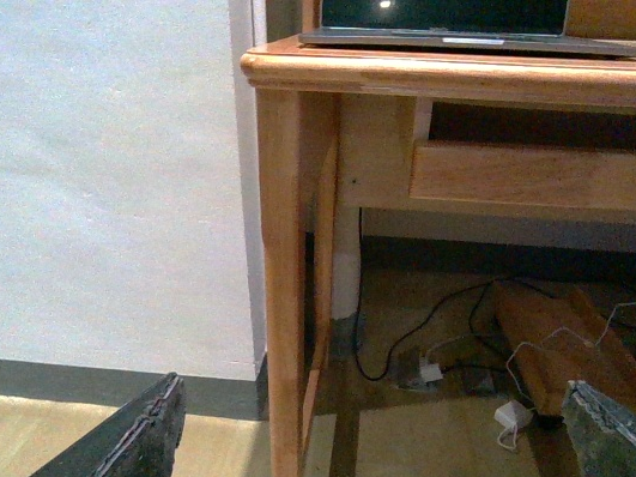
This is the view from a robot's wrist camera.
Point to a desk leg.
Answer:
(284, 336)
